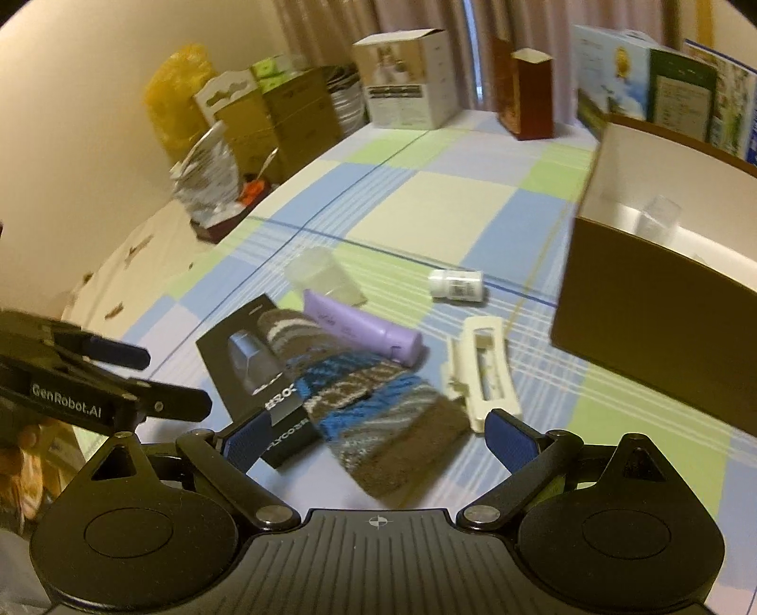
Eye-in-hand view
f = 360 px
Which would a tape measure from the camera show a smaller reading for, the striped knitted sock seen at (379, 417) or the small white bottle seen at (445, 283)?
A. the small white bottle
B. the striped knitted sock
B
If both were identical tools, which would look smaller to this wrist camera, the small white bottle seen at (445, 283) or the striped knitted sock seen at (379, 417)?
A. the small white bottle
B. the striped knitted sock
A
